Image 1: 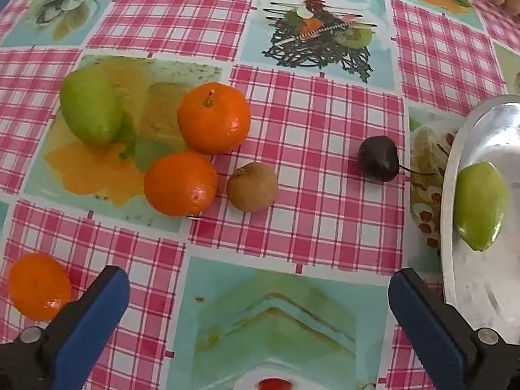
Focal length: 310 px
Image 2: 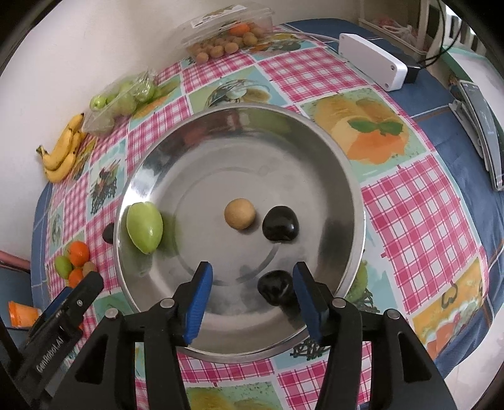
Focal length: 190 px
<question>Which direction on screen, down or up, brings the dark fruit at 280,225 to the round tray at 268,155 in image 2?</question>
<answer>Up.</answer>
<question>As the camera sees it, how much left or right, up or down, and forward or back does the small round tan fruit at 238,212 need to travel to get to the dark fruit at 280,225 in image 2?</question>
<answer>0.031 m right / 0.010 m down / 0.011 m back.</answer>
